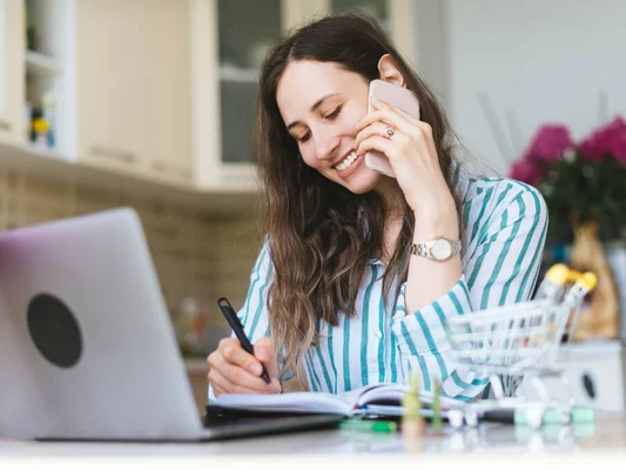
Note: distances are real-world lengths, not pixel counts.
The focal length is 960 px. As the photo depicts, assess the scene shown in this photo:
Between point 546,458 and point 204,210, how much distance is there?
11.3 ft

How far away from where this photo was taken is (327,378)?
145 cm

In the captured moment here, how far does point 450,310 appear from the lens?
114 cm

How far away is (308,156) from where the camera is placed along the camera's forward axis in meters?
1.54

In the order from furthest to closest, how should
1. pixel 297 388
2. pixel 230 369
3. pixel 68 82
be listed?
pixel 68 82, pixel 297 388, pixel 230 369

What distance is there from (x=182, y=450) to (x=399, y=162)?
0.64 m

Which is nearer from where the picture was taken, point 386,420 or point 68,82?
point 386,420

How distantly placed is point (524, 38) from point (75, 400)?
2.96 m

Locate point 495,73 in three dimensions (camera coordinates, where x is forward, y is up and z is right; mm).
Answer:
(3514, 591, 666)

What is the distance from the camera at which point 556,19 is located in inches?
135

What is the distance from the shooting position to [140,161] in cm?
313

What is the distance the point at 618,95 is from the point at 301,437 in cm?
275

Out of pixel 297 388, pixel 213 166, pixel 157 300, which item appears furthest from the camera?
pixel 213 166

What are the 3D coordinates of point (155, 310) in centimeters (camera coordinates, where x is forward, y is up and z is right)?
(72, -6, -12)

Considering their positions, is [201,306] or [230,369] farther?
[201,306]

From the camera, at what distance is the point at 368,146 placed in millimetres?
1324

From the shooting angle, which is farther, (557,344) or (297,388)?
(297,388)

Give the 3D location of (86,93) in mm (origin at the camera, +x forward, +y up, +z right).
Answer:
(2879, 421, -675)

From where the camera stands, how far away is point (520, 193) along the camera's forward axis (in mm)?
1382

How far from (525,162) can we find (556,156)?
0.10 meters

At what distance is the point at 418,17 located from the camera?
3.51 metres

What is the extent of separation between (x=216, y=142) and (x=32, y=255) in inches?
104

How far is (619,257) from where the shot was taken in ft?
9.54
